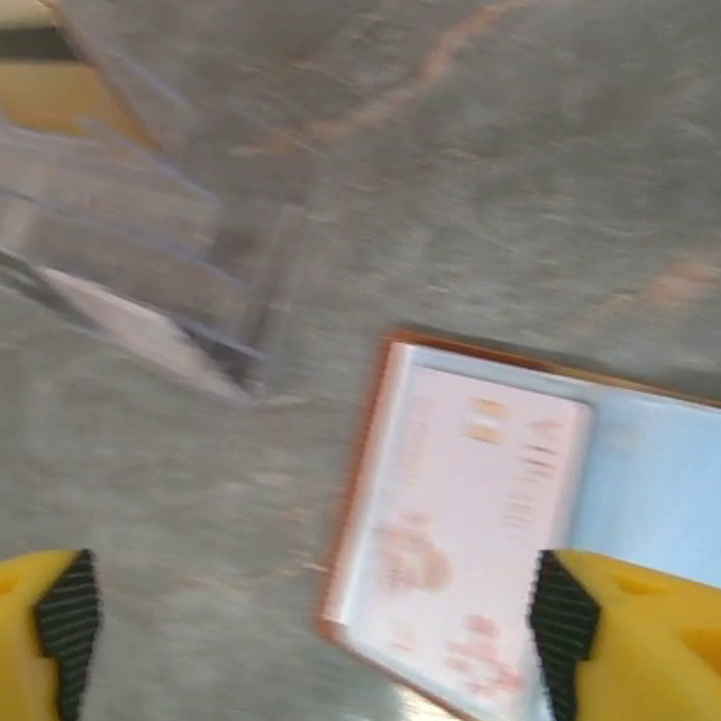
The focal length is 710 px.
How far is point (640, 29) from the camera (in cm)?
20.1
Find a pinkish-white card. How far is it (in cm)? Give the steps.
Pixel: (478, 476)
Edges: (429, 687), (498, 385)
Span in pixels = sqrt((498 - 429)^2 + (687 - 385)^2) = 310 px
Physical span ≈ 8.8 cm
Distance = focal length * physical span / span in pixels = 710 * 8.8 / 310 = 20.2 cm
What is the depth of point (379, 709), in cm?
22.0
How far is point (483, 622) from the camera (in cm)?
19.1
